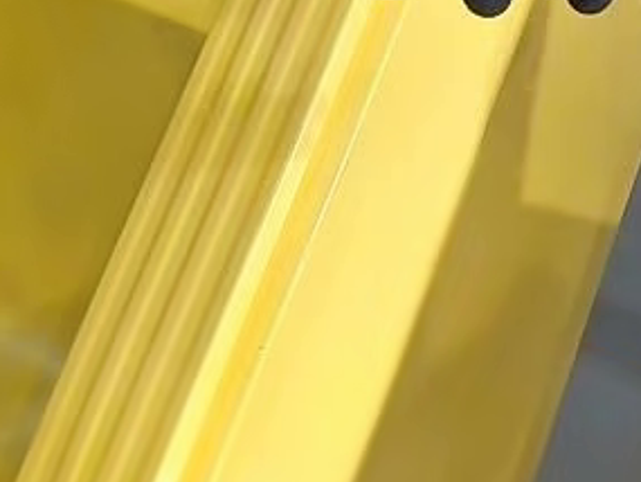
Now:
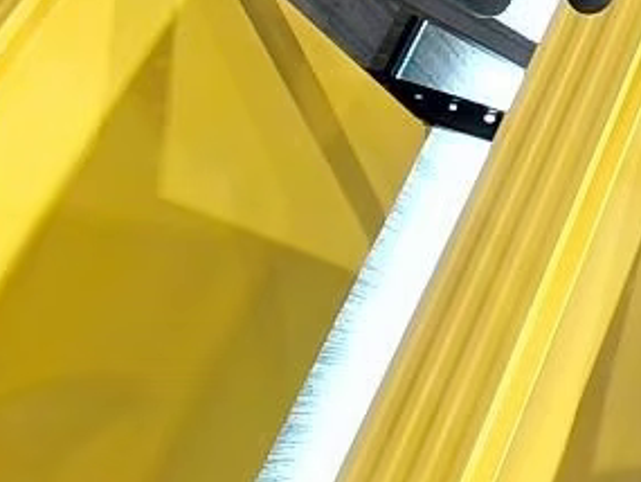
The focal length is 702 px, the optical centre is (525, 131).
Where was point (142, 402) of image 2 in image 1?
[66, 191]
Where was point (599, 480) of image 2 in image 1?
[532, 215]
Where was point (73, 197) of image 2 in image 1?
out of view
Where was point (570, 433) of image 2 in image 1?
[480, 143]
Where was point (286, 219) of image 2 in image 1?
[204, 5]
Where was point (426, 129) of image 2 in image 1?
out of view
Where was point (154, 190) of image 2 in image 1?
out of view
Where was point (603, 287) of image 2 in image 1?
out of view
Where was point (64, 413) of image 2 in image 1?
out of view
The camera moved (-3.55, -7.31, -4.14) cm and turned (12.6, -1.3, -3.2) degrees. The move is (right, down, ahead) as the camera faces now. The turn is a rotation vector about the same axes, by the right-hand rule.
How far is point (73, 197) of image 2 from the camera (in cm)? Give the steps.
Match in image 1: out of view, so can't triangulate
Depth ≈ 47.6 cm
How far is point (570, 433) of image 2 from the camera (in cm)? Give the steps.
Match in image 1: (480, 143)
Lens distortion: small
With the camera's turn undone = (480, 143) rotated by (-12.6, 1.3, 3.2) degrees = (490, 298)
Shift in y = 298 - 433 = -135 px
Pixels from centre = 298 - 131 = 167 px
Depth = (focal length * move down - pixels from centre * move ahead) / shift = (702 * (-7.31) - 167 * (-4.14)) / (-135) = (-5131.62 - (-691.38)) / (-135) = -4440.24 / (-135) = 32.9 cm
